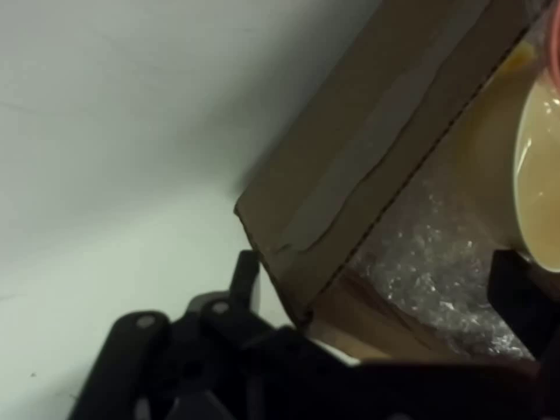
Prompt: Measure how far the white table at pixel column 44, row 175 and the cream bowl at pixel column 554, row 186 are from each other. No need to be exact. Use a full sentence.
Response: distance from the white table at pixel column 44, row 175 to the cream bowl at pixel column 554, row 186 is roughly 0.24m

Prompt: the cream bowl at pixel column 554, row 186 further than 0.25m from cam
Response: nope

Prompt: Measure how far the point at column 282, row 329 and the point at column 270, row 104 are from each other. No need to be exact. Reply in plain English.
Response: Straight-line distance, the point at column 282, row 329 to the point at column 270, row 104: 0.16m.

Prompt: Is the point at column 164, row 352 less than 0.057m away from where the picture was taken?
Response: nope

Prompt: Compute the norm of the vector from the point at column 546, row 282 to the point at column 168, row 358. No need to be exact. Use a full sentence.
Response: The 3D distance between the point at column 546, row 282 and the point at column 168, row 358 comes to 0.11m.

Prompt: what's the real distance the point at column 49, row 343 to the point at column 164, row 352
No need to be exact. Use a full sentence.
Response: Measured point to point, the point at column 49, row 343 and the point at column 164, row 352 are 0.19m apart.

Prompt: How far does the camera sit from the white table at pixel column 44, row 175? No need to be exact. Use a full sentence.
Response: The camera sees the white table at pixel column 44, row 175 at a depth of 0.22m.

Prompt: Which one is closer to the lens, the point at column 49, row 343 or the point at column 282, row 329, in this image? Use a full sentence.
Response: Between the point at column 282, row 329 and the point at column 49, row 343, the nearer to the camera turns out to be the point at column 282, row 329.

